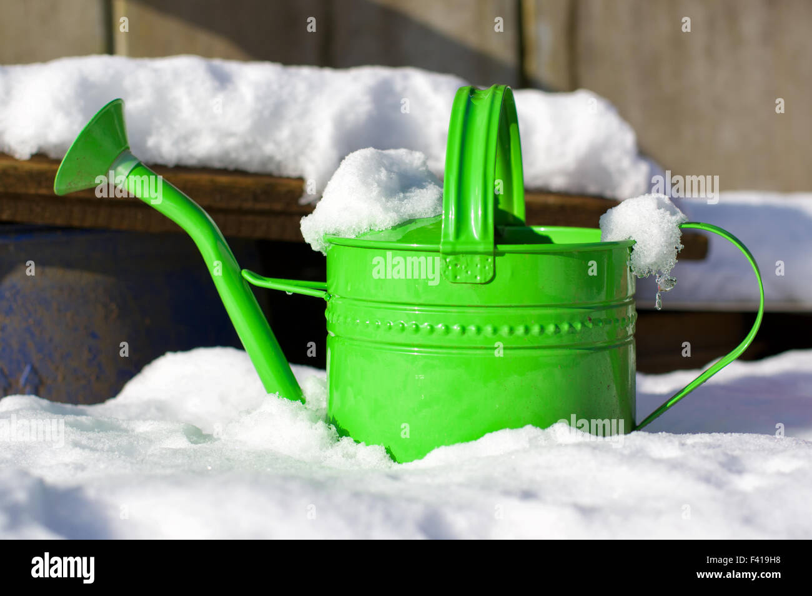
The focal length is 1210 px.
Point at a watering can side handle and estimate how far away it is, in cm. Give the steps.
Location: (735, 350)
Edge pixels: (641, 428), (739, 241)
Apparent span = √((739 - 641)² + (428 - 241)²) = 211 px
Physical span ≈ 12.2 cm
Depth = focal length · physical span / apparent span = 1210 · 12.2 / 211 = 70.0 cm
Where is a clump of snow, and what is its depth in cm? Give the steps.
Location: (373, 195)
Edge pixels: (301, 224), (430, 172)
Apparent span = √((430 - 301)² + (224 - 172)²) = 139 px
Physical span ≈ 8.0 cm
Depth = focal length · physical span / apparent span = 1210 · 8.0 / 139 = 69.6 cm
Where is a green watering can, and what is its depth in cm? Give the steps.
Location: (438, 300)
Edge pixels: (54, 187), (721, 368)
Apparent span = √((721 - 54)² + (368 - 187)²) = 691 px
Physical span ≈ 37.9 cm
Depth = focal length · physical span / apparent span = 1210 · 37.9 / 691 = 66.4 cm
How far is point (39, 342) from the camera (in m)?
0.875
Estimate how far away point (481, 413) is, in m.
0.660
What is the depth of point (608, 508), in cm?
58.9
